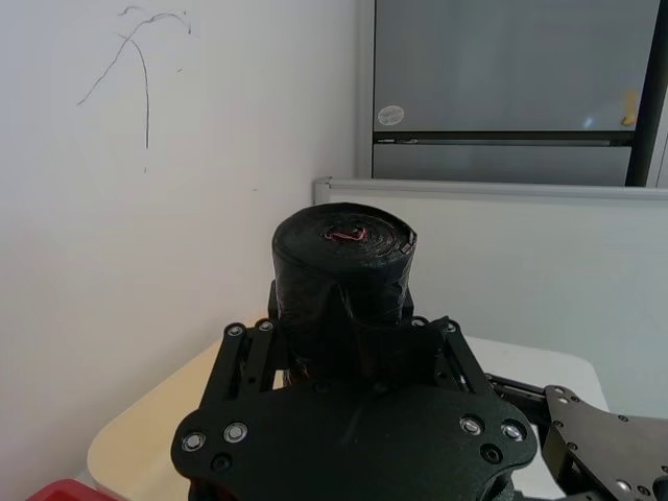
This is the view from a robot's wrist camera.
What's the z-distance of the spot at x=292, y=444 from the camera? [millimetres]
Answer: 97mm
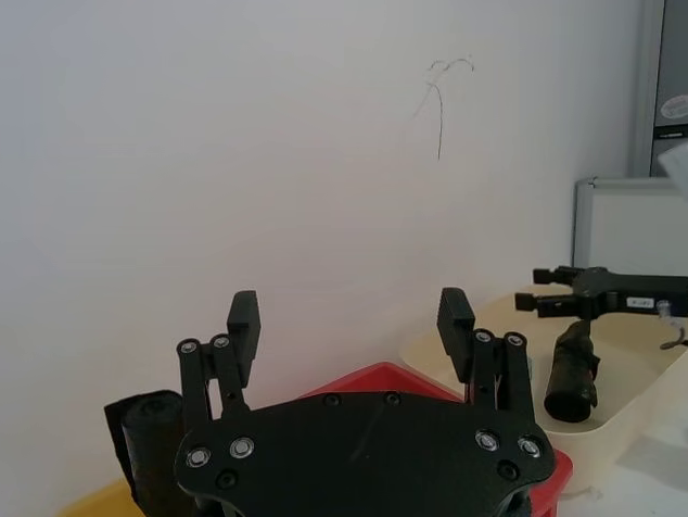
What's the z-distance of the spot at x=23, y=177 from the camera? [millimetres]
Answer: 366mm
